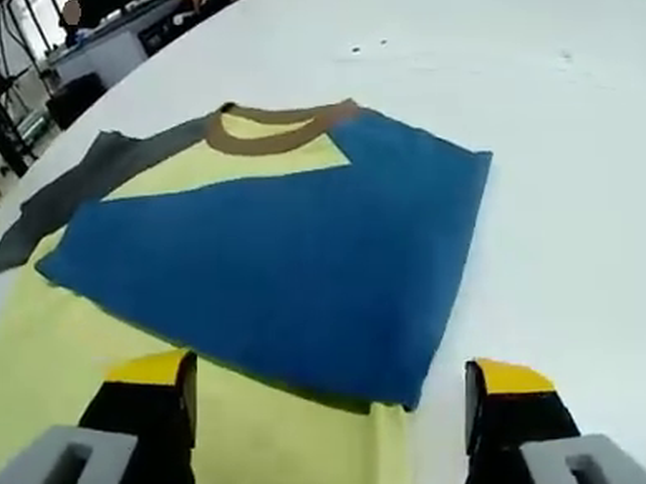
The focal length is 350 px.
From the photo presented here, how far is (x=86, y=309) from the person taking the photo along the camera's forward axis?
7.43 inches

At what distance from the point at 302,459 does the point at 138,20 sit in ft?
7.023

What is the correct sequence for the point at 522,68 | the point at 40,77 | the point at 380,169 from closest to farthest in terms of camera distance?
the point at 380,169
the point at 522,68
the point at 40,77

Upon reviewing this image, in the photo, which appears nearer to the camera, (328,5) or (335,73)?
(335,73)

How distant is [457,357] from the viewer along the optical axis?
131 millimetres

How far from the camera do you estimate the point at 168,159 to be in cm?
27.8

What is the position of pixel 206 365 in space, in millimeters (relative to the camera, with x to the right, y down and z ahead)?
(-54, 59, 150)

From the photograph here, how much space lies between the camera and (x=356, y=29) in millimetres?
384

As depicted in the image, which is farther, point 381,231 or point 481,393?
point 381,231

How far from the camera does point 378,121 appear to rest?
9.10 inches

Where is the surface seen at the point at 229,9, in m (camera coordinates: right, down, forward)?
(-0.234, -0.567, 0.698)

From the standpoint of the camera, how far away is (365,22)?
1.295 feet

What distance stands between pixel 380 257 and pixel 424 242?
0.023m

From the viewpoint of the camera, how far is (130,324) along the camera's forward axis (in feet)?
0.569

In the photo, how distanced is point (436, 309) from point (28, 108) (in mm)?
4912

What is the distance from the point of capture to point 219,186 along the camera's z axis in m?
0.229

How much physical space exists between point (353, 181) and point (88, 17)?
287.0 centimetres

